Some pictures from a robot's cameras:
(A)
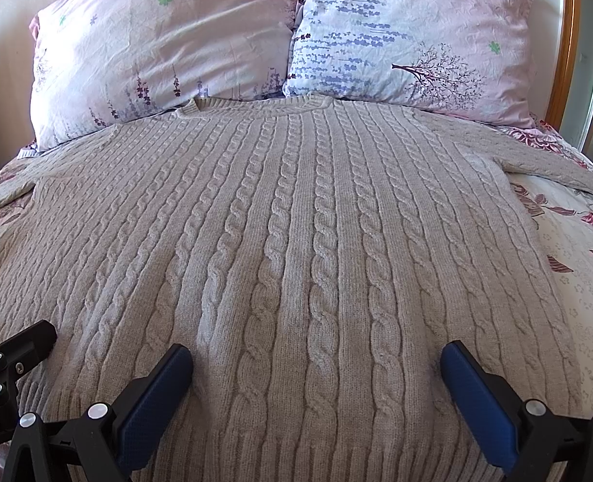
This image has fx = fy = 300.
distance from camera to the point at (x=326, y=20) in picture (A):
34.7 cm
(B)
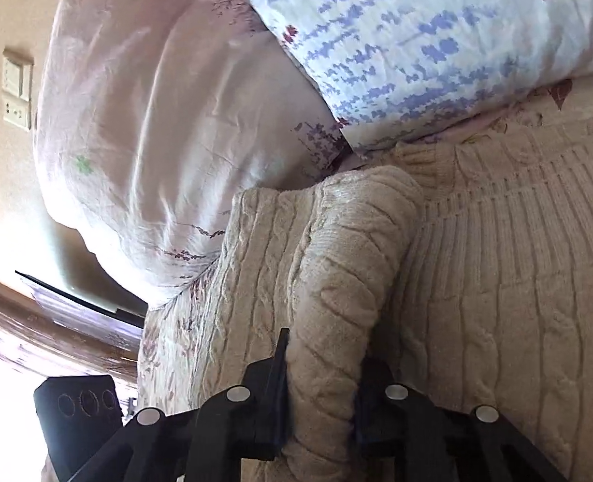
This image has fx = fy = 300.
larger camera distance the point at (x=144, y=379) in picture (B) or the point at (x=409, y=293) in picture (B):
the point at (x=144, y=379) in picture (B)
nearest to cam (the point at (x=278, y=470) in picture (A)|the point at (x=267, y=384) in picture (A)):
the point at (x=278, y=470) in picture (A)
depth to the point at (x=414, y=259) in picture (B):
13.6 cm
